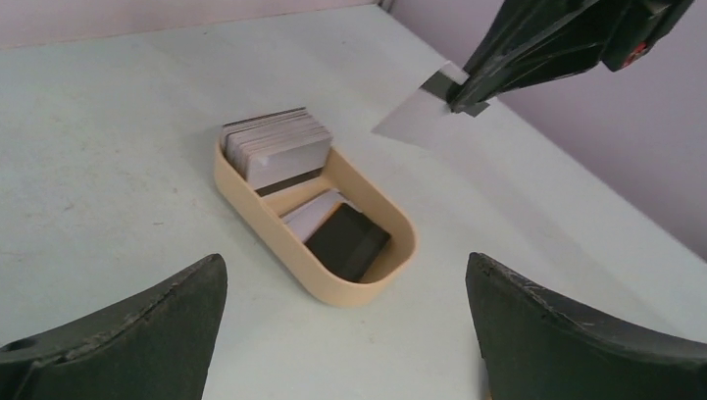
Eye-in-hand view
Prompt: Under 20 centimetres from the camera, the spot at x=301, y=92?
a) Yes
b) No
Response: b) No

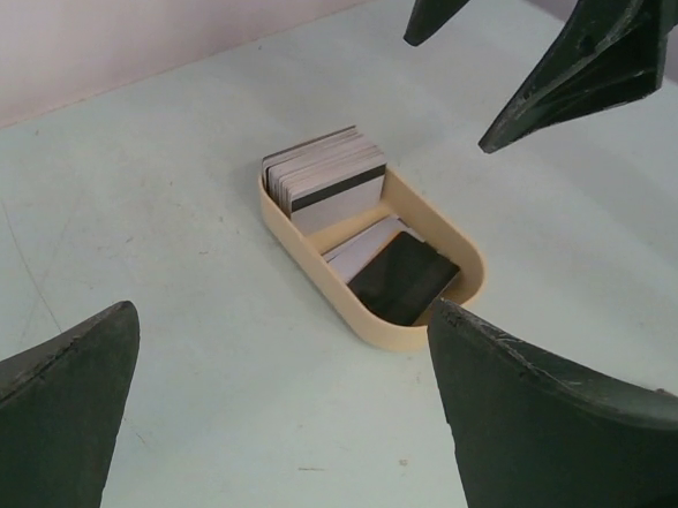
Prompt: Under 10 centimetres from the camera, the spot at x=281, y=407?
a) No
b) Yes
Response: a) No

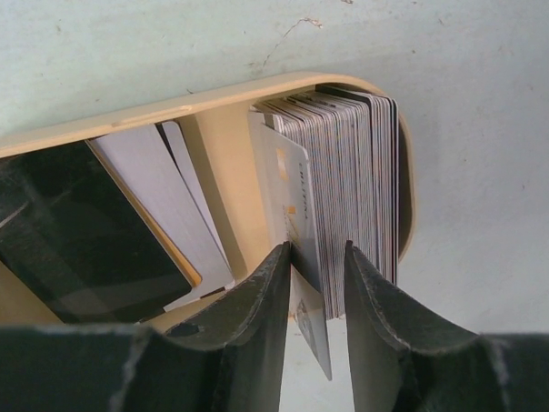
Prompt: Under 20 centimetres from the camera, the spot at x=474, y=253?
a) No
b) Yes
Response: a) No

